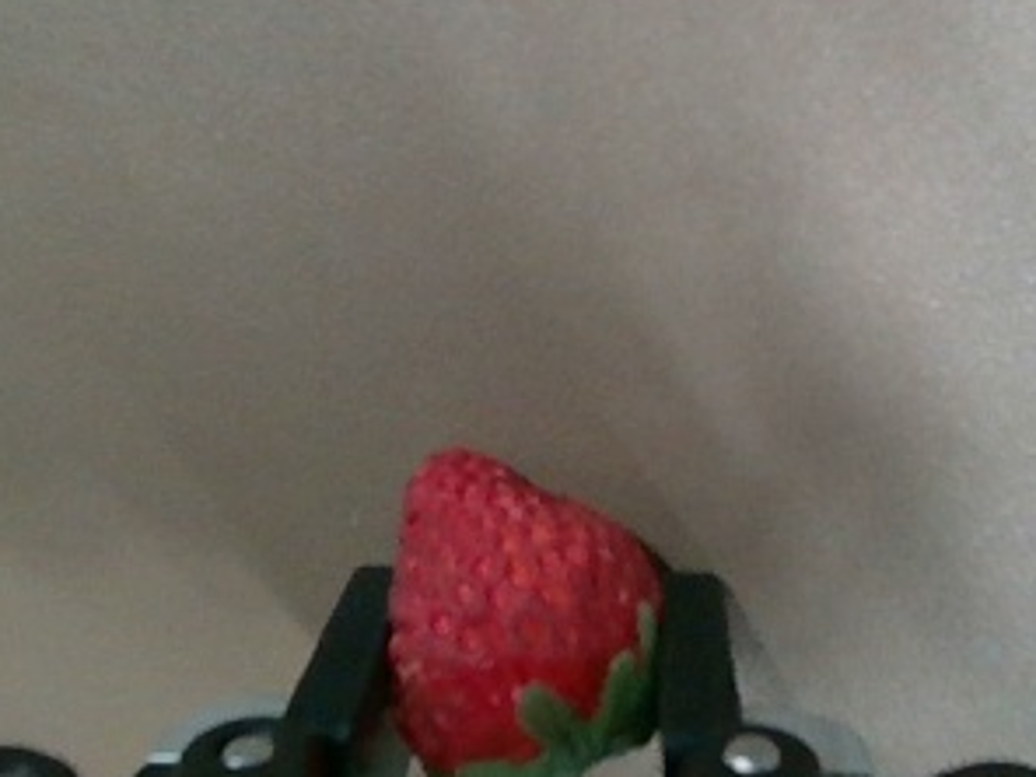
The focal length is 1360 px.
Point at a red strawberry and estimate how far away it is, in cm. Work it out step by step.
Position in the image: (526, 596)
Endpoints: (393, 624), (652, 624)
Size in pixels = 652 - 393 = 259 px
Actual size ≈ 2.6 cm
Distance = focal length * actual size / size in pixels = 1360 * 2.6 / 259 = 13.7 cm
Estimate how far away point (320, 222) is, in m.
0.154
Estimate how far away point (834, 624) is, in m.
0.152
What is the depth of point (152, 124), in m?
0.156
